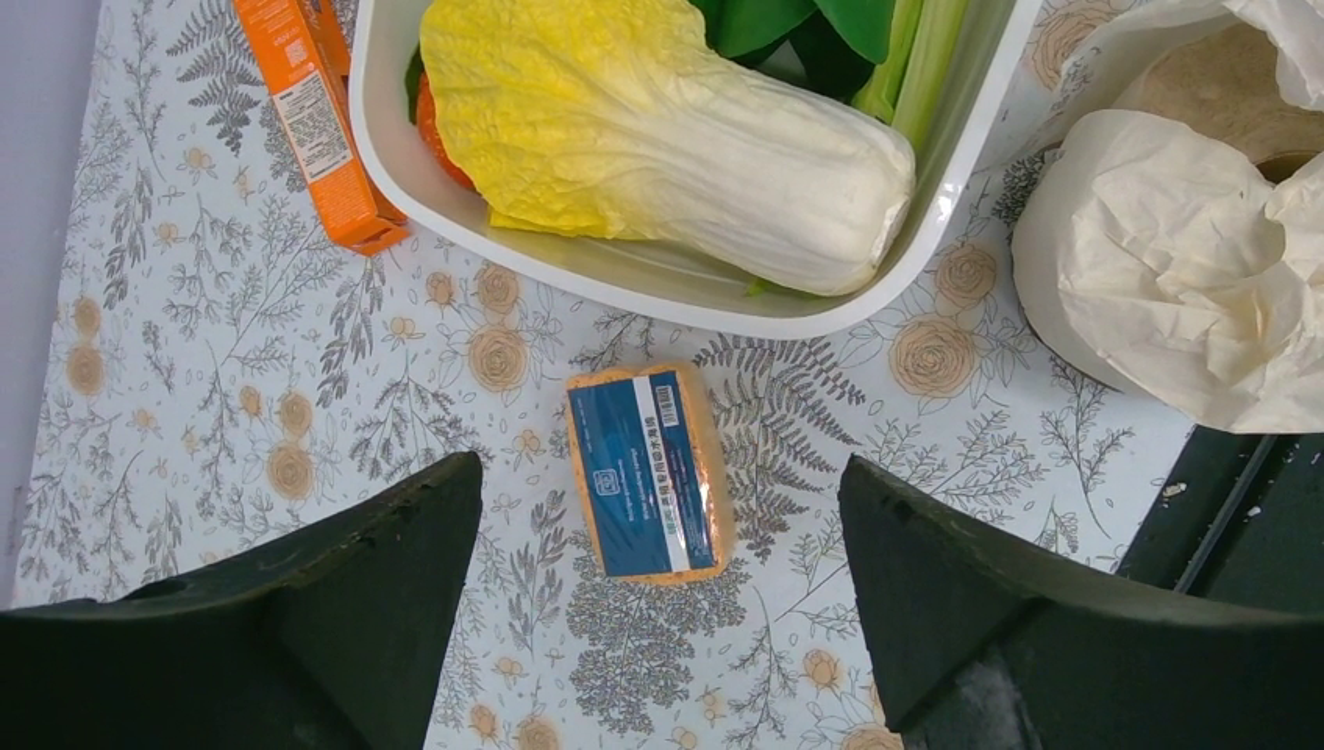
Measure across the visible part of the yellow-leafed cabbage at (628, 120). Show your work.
Actual size ≈ 20.2 cm
Opposite edges: (429, 79), (914, 181)
Apparent size = √((914 - 429)² + (181 - 79)²) = 496 px
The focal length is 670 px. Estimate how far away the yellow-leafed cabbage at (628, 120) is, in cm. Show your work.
Distance = focal length × actual size / apparent size = 670 × 20.2 / 496 = 27.3 cm
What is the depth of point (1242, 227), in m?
0.189
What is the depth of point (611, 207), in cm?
28.6
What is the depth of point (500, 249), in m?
0.296
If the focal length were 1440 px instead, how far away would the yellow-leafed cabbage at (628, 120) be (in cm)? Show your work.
Distance = focal length × actual size / apparent size = 1440 × 20.2 / 496 = 58.6 cm
